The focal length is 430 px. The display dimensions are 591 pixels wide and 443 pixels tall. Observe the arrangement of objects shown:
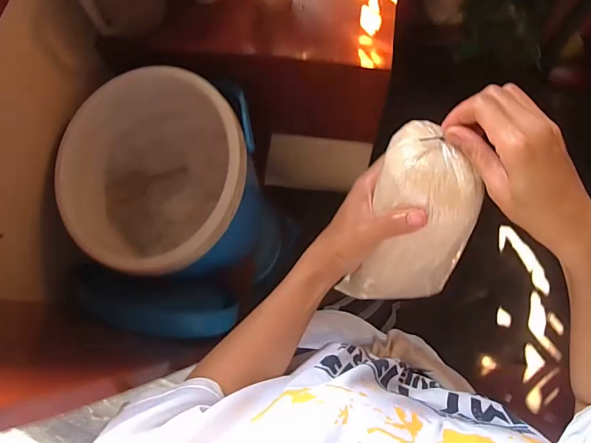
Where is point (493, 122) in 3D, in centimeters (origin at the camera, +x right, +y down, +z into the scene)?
(13.1, -6.4, 25.8)

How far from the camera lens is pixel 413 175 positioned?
0.990ft

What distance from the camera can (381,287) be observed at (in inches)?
16.05

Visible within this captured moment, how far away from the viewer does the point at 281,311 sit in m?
0.388

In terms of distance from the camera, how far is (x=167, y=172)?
0.707 metres

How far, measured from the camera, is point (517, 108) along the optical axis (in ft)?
0.846

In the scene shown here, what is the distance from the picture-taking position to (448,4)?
1206 millimetres

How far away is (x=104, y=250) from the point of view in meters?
0.573

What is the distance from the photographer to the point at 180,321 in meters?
0.835

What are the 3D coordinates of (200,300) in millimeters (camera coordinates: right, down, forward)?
(-210, 178, 920)

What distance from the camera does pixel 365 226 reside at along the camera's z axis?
1.103ft
